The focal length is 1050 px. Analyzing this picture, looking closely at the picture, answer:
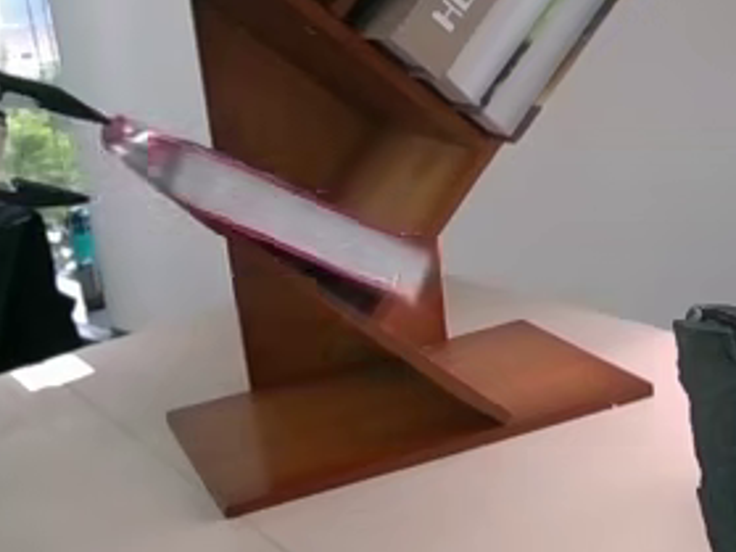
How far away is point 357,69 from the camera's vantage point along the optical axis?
22.57 inches

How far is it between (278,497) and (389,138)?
237mm

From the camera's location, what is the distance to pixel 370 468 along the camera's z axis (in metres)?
0.580

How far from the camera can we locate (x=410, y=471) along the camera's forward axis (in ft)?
1.916

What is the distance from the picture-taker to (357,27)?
0.555 meters

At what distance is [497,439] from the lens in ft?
1.982

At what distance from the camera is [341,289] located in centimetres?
57.9

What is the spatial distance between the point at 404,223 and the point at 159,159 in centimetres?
18.0

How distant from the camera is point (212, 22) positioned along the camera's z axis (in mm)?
640

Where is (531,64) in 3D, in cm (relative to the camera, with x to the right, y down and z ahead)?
(8.2, -10.8, 54.5)

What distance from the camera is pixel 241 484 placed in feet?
1.882

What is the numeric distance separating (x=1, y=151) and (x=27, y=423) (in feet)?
0.826

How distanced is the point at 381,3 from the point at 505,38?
2.58 inches

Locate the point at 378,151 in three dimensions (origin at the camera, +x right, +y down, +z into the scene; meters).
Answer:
(0.005, -0.079, 0.664)
